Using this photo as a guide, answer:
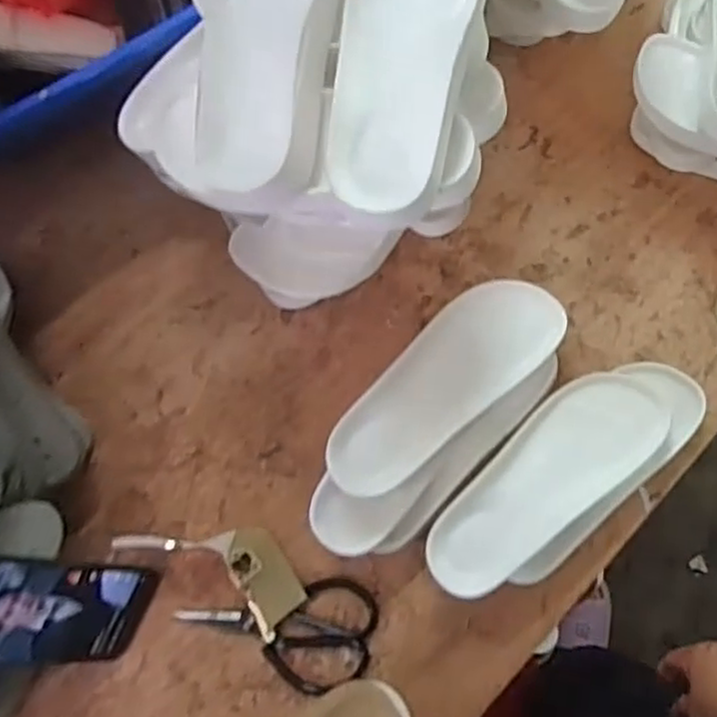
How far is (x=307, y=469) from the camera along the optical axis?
725 mm

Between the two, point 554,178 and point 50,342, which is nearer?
point 554,178

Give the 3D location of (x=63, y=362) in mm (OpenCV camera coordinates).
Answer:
(-281, -3, 800)

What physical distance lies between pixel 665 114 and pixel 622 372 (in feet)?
0.803

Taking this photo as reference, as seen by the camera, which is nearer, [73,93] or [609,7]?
[609,7]

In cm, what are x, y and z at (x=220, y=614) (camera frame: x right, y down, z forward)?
(-11.0, 21.8, 70.7)

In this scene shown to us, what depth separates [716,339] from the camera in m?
0.653

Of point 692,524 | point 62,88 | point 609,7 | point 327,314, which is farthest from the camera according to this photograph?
point 692,524

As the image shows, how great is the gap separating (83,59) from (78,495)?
40.1cm

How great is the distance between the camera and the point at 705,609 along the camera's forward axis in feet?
4.088

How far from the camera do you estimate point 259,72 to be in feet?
1.652

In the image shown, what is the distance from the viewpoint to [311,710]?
646 millimetres

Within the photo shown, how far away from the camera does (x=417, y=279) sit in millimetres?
735

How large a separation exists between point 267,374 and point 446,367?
207 millimetres

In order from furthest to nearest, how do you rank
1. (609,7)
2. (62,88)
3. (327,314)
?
(327,314), (62,88), (609,7)

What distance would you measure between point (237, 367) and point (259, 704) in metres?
0.295

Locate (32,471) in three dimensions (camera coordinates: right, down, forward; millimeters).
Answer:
(-266, 89, 706)

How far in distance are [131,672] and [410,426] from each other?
33.1 cm

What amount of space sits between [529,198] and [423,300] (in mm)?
156

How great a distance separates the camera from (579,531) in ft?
2.039

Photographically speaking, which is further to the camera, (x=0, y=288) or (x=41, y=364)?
(x=41, y=364)

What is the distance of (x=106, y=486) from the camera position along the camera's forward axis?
29.88 inches

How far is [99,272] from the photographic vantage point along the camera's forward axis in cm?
85.2
